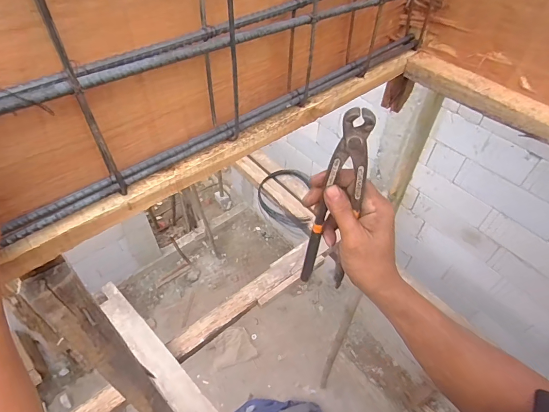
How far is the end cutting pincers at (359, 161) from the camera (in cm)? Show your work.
Edge pixels: (355, 106), (307, 282)
Actual size ≈ 19.5 cm
Size in pixels = √((355 − 307)² + (282 − 106)²) = 182 px
Focal length ≈ 340 px
Distance from the camera = focal length × actual size ÷ size in pixels = 340 × 19.5 ÷ 182 = 36.4 cm
